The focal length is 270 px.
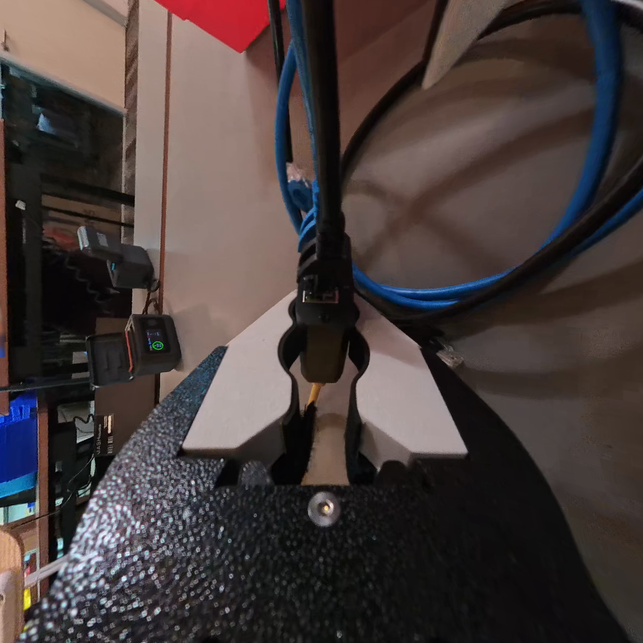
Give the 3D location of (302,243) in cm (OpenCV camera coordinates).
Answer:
(-0.8, -3.5, 11.9)

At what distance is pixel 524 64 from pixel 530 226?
6.9cm

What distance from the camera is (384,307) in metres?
0.154

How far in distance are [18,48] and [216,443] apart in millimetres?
4495

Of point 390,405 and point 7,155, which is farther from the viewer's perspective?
point 7,155

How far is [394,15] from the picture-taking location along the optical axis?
15.5 cm

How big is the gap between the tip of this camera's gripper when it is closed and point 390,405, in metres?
0.089

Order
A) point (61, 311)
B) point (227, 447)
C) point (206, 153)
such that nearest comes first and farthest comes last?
point (227, 447), point (206, 153), point (61, 311)

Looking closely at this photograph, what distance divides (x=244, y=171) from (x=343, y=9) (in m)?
0.136

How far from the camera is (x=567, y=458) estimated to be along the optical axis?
0.348 ft

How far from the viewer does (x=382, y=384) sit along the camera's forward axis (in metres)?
0.081

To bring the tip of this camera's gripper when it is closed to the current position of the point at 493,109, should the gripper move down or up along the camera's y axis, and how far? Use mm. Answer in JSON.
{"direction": "up", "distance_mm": 81}

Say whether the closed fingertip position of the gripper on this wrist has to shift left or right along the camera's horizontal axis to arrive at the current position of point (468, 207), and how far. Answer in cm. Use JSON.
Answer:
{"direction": "right", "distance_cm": 7.1}

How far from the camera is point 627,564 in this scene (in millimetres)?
95

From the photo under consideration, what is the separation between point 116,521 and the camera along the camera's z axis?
0.051 m

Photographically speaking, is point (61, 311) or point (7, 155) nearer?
point (7, 155)

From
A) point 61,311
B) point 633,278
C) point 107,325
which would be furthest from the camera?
point 61,311

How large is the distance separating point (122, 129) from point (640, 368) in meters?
4.548

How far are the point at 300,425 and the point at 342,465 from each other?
0.041 meters

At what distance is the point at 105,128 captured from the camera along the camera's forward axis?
3.077 meters

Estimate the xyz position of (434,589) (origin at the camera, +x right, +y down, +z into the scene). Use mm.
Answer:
(17, 40, 41)

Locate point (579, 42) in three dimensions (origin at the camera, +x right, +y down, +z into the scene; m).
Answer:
(0.099, -0.107, 0.103)

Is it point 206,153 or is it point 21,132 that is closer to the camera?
point 206,153

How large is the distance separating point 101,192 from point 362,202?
2014 mm

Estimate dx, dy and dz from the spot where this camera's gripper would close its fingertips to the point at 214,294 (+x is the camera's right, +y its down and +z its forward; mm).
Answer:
(-122, -16, 154)

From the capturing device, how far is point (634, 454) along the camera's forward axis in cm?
9.4

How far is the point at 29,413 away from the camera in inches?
51.81
